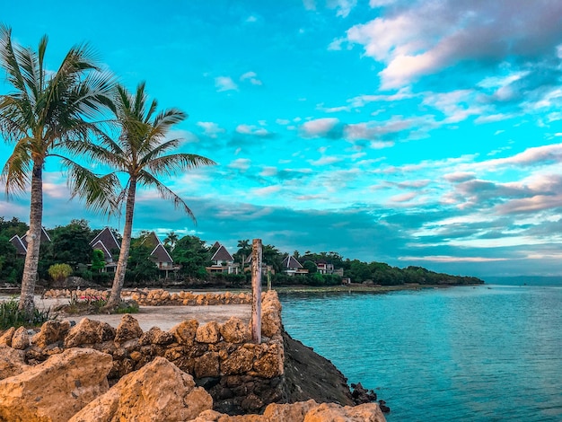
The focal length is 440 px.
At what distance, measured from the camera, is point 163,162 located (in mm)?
16156

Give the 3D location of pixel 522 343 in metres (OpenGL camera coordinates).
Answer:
(13.33, -7.32, -24.56)

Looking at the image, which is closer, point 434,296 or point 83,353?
point 83,353

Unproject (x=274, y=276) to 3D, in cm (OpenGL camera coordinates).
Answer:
(-115, -1108, -7562)

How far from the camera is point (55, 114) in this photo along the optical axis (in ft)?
39.9

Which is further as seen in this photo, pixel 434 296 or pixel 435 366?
pixel 434 296

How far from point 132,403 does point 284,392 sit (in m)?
3.89

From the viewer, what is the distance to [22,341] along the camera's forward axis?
7988 millimetres

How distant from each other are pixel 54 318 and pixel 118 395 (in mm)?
8088

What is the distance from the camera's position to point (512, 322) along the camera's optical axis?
114ft

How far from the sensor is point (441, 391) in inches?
576

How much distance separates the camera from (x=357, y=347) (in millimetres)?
22531

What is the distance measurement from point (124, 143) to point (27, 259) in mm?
5583

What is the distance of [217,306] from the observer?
1734 centimetres

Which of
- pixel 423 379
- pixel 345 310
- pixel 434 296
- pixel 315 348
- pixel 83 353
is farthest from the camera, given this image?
pixel 434 296

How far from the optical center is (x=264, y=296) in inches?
666

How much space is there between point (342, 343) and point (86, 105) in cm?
1696

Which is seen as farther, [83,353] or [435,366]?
[435,366]

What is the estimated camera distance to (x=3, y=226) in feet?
193

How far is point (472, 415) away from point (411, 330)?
1662 centimetres

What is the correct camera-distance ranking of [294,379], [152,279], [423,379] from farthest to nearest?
[152,279] > [423,379] > [294,379]

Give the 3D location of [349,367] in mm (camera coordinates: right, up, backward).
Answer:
(2763, -6303, -17875)

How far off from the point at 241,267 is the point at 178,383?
245ft
